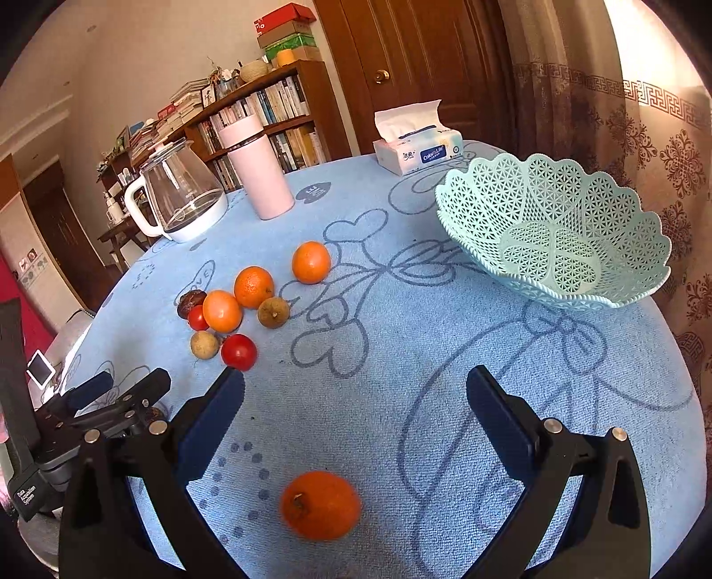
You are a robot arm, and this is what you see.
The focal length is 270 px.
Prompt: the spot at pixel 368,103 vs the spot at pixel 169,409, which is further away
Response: The spot at pixel 368,103 lies farther out.

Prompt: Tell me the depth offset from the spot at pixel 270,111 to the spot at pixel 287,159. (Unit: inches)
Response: About 6.7 inches further away.

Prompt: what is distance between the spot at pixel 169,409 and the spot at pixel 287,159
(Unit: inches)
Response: Looks like 51.6 inches.

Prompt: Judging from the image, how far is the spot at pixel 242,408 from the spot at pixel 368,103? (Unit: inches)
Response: Around 52.7 inches, point to point.

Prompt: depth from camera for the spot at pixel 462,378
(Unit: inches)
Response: The spot at pixel 462,378 sits about 6.0 inches away.

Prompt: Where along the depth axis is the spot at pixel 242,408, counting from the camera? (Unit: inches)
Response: I'd estimate 6.9 inches.

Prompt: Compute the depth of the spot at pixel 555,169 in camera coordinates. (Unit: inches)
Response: I'd say 8.6 inches.

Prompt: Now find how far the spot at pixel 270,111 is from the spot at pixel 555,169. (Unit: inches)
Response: They're about 50.3 inches apart.

